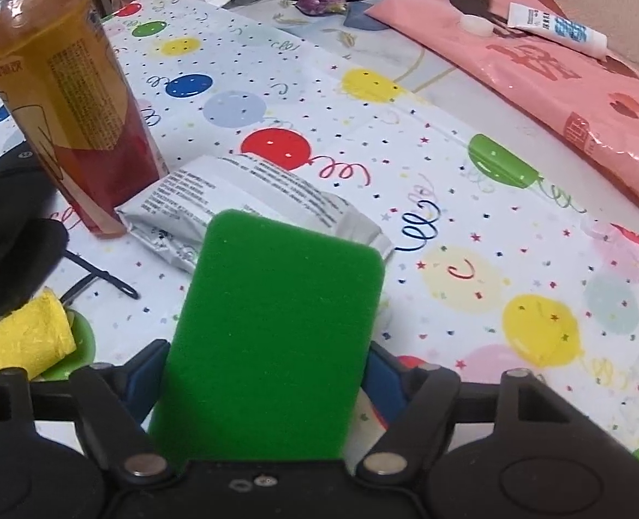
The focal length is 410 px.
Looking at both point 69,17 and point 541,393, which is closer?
point 541,393

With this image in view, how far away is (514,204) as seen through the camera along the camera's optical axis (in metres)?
0.226

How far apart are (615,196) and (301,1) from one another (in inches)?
14.15

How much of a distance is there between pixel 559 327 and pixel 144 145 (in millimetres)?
243

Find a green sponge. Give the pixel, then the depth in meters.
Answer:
(276,333), 0.131 meters

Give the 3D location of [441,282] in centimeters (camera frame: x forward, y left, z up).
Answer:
(20.1, -6.2, -1.1)

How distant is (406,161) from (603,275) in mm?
142

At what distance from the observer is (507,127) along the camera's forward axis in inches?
10.51

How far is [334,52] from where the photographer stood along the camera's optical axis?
13.04 inches

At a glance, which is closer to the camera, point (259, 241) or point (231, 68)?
point (259, 241)

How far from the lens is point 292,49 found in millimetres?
336

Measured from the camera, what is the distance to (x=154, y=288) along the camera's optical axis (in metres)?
0.205

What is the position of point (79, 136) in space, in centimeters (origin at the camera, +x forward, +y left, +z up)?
(16.6, 11.5, 6.0)

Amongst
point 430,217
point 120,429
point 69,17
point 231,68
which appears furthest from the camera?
point 231,68

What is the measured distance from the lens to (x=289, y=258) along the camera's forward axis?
13.8 cm

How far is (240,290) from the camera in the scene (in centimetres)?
13.4

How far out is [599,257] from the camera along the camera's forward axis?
7.92 inches

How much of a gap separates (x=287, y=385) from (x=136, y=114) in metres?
0.161
